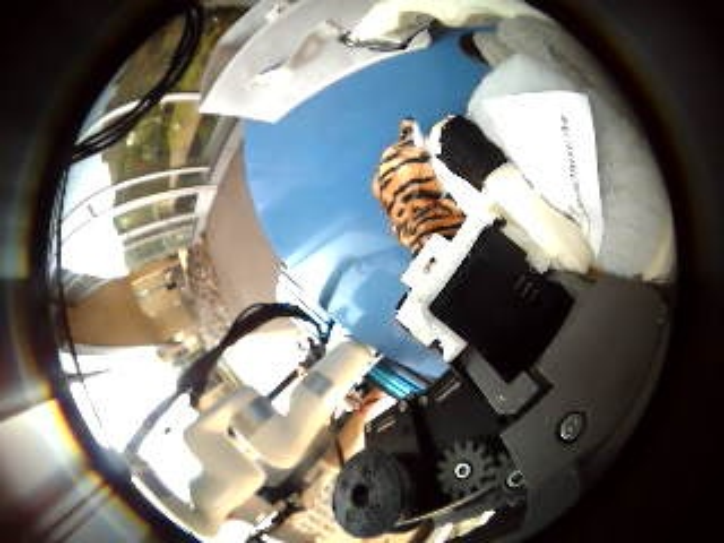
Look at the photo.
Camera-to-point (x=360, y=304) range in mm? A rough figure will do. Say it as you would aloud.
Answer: Three hundred four millimetres.
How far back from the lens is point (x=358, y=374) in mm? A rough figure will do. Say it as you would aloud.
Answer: Three hundred fifty-six millimetres.
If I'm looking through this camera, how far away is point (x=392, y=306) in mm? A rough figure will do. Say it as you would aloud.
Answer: Two hundred seventy-one millimetres.
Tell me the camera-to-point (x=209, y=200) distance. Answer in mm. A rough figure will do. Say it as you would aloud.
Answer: Two thousand one hundred three millimetres.
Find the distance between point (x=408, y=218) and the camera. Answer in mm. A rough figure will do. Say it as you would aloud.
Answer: One hundred sixty-two millimetres.
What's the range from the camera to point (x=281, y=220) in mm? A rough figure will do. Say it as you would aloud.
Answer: Three hundred forty millimetres.
